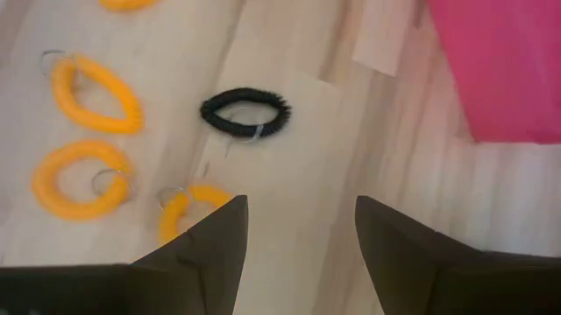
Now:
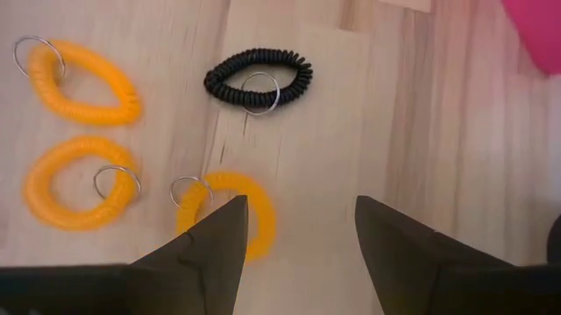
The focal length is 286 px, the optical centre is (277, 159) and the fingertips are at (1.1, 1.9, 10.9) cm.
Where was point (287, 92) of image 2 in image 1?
[269, 126]
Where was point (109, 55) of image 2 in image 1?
[120, 74]
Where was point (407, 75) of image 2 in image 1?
[368, 125]
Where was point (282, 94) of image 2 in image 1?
[265, 128]
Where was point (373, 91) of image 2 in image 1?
[340, 134]
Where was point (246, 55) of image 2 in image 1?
[237, 92]
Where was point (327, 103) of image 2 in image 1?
[300, 140]
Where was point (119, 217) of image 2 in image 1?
[111, 213]
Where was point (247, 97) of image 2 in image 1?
[233, 127]
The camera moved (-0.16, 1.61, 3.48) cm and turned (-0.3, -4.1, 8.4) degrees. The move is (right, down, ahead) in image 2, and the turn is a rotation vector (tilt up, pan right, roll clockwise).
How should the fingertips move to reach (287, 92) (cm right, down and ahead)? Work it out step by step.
Match in image 1: (269, 126)
Lens distortion: small
Without the rotation = (269, 126) rotated by (0.3, 4.1, -8.4) degrees = (285, 125)
Parallax in y = 125 - 92 = 33 px
Pixels from centre = 125 - 159 = -34 px
Depth = (focal length * move down - pixels from centre * move ahead) / parallax = (286 * 1.61 - (-34) * 3.48) / 33 = (460.46 - (-118.32)) / 33 = 578.78 / 33 = 17.5 cm
Right of the camera = (x - centre x) * depth / focal length = (287 - 277) * 17.5 / 286 = 0.6 cm
Down from the camera = (y - centre y) * depth / focal length = (92 - 159) * 17.5 / 286 = -4.1 cm
From the fingertips = (right, down, depth) - fingertips = (0.6, -4.1, 17.5) - (1.1, 1.9, 10.9) = (-0.5, -6.0, 6.6) cm
Would closing now pinch that exact spot? no
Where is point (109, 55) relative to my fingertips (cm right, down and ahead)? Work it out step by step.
Match in image 1: (120, 74)
Lens distortion: small
Without the rotation = (120, 74) rotated by (0.3, 4.1, -8.4) degrees = (135, 97)
Parallax in y = 97 - 55 = 42 px
Pixels from centre = 97 - 159 = -62 px
Depth = (focal length * move down - pixels from centre * move ahead) / parallax = (286 * 1.61 - (-62) * 3.48) / 42 = (460.46 - (-215.76)) / 42 = 676.22 / 42 = 16.1 cm
Right of the camera = (x - centre x) * depth / focal length = (109 - 277) * 16.1 / 286 = -9.5 cm
Down from the camera = (y - centre y) * depth / focal length = (55 - 159) * 16.1 / 286 = -5.9 cm
From the fingertips = (right, down, depth) - fingertips = (-9.5, -5.9, 16.1) - (1.1, 1.9, 10.9) = (-10.6, -7.8, 5.2) cm
Would closing now pinch that exact spot? no
